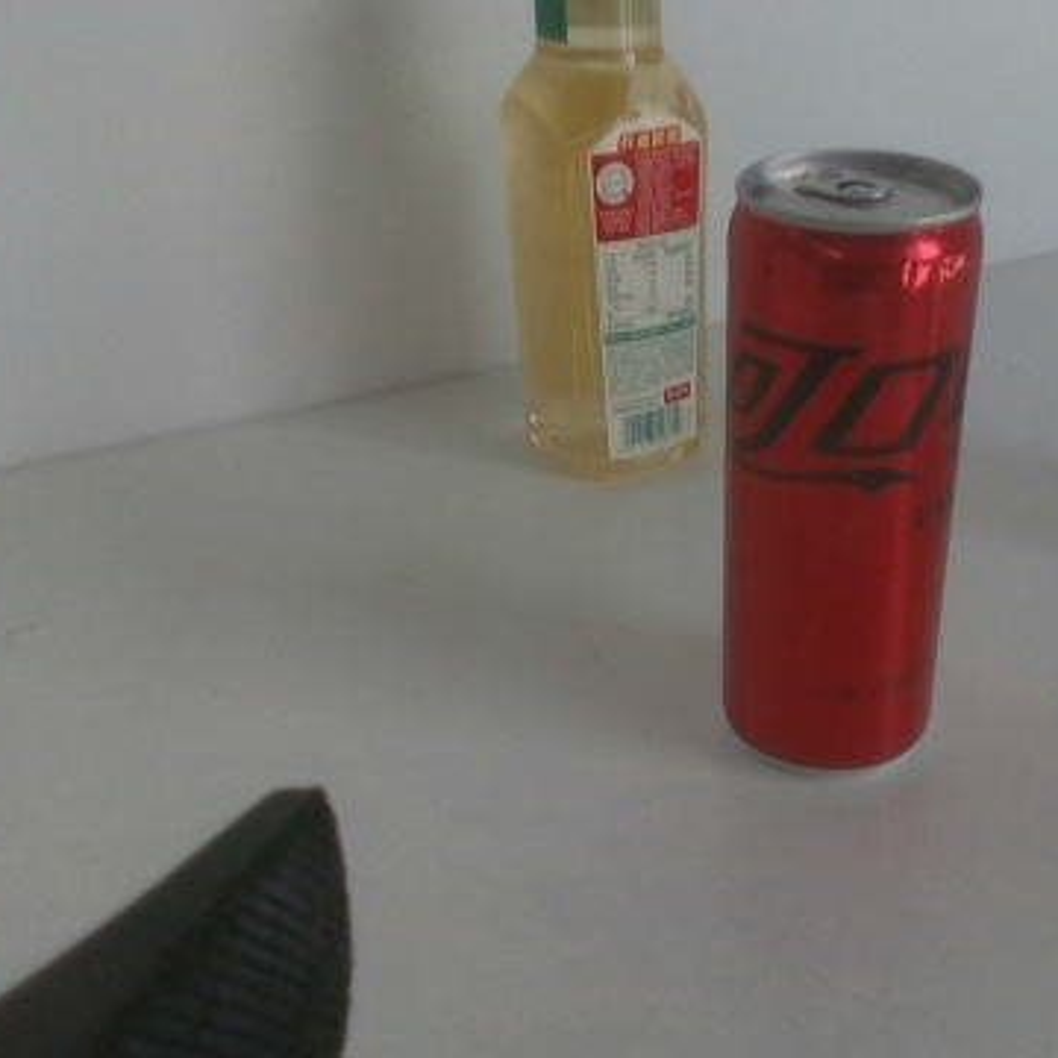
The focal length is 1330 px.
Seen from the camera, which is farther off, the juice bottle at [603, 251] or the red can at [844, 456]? juice bottle
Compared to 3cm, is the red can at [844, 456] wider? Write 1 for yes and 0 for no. 1
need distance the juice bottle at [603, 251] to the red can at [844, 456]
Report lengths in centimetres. 18.3
